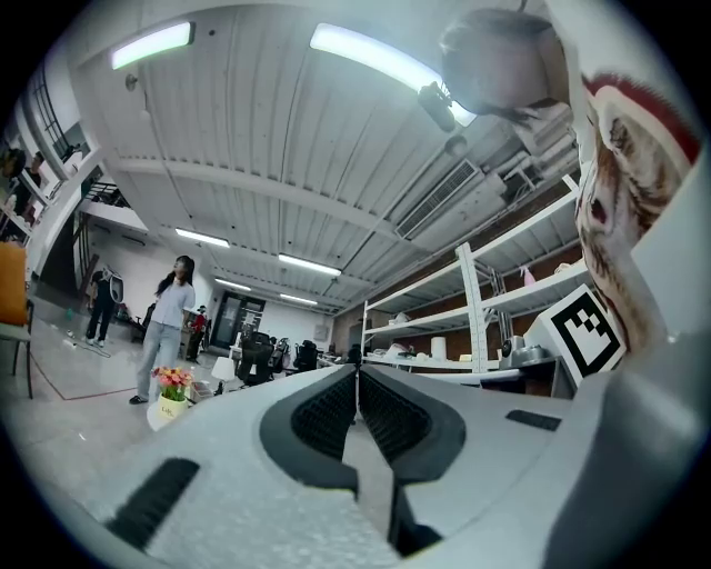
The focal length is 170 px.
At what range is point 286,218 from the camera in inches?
103.34

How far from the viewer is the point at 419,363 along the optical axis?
5.066 ft

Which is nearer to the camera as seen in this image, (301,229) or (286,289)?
(301,229)

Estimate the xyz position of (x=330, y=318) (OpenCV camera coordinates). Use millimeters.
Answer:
(-995, 1379, 6376)

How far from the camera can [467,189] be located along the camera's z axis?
1.495 m

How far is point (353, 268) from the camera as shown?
159.11 inches

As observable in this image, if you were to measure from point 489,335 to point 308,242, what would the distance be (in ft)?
10.770

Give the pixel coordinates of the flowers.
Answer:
(170, 386)

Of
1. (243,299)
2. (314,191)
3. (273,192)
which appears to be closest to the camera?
(273,192)

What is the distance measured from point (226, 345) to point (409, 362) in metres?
6.043

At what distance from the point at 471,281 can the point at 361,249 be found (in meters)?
2.330

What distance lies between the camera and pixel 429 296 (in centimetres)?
222.0

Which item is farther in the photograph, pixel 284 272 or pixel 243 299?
pixel 243 299

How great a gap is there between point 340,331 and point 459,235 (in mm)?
5030

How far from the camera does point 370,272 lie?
4.168 m

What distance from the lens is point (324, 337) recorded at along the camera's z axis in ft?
19.425

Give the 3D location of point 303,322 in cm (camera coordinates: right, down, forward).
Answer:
(-193.3, 147.8, 595.2)

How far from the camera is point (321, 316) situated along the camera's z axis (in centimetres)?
628.0
